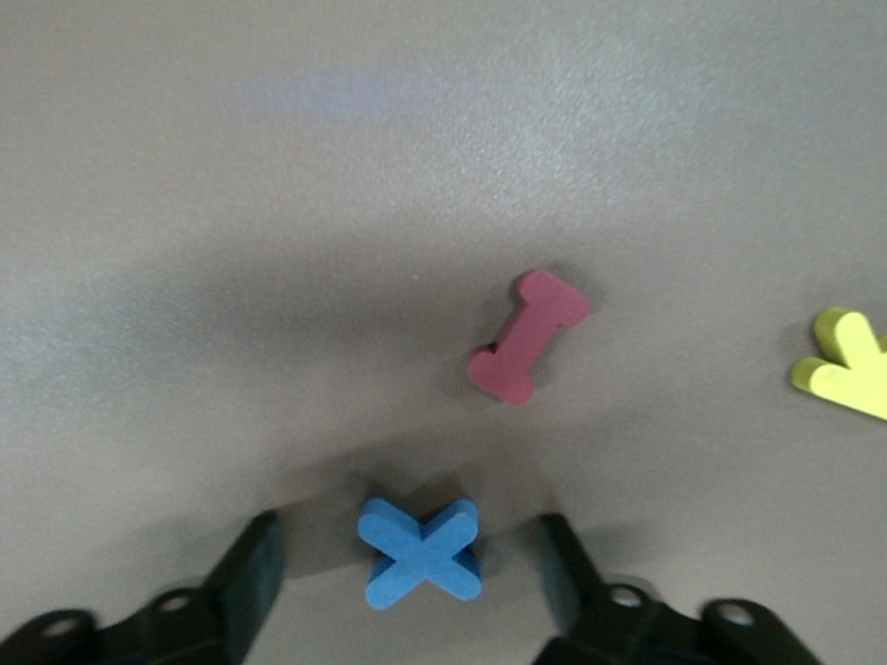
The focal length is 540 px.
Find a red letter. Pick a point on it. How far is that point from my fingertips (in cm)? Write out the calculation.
Where the fingertips would meet: at (411, 529), depth ~ 16.4 cm
Red letter: at (527, 337), depth ~ 12.8 cm
Ahead = object depth - fingertip depth = 12.8 - 16.4 = -3.6 cm
Right of the fingertips ~ 3.0 cm
Down from the fingertips ~ -5.9 cm
Straight-line distance = sqrt(ahead**2 + right**2 + down**2) = sqrt((-3.6)**2 + 3.0**2 + (-5.9)**2) = 7.5 cm
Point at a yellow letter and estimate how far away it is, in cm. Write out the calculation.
Pixel: (846, 363)
Opposite edges: (835, 404), (865, 317)
Size in pixels = sqrt((865 - 835)**2 + (404 - 317)**2) = 92 px
Physical size ~ 2.2 cm
Depth = focal length * physical size / size in pixels = 540 * 2.2 / 92 = 12.9 cm
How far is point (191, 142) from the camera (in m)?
0.128
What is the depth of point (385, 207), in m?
0.131
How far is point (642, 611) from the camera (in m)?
0.103
